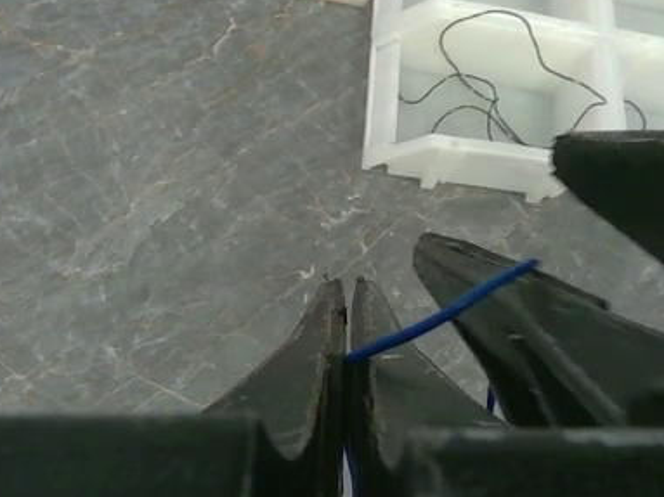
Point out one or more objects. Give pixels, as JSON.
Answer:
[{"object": "dark blue cable", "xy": [439, 314]}]

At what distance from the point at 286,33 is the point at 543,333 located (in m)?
0.513

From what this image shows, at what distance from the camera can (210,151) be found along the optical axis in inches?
20.71

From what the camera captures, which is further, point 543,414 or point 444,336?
point 444,336

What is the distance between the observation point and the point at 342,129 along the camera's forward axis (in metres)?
0.550

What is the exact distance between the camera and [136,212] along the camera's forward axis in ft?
1.645

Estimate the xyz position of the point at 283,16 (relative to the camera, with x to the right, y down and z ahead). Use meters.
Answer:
(-0.042, -0.200, 0.576)

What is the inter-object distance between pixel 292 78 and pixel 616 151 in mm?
446

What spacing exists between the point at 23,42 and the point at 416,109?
317mm

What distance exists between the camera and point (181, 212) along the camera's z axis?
50.7 centimetres

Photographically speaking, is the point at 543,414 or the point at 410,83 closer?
the point at 543,414

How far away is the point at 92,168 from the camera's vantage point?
0.506m

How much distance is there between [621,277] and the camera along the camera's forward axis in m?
0.546

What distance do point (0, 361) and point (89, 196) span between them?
4.98 inches

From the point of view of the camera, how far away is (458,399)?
0.085 m

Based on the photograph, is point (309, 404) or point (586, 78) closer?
point (309, 404)

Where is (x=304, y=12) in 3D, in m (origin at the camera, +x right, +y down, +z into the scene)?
(-0.024, -0.205, 0.581)

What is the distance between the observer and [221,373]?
47.4 centimetres
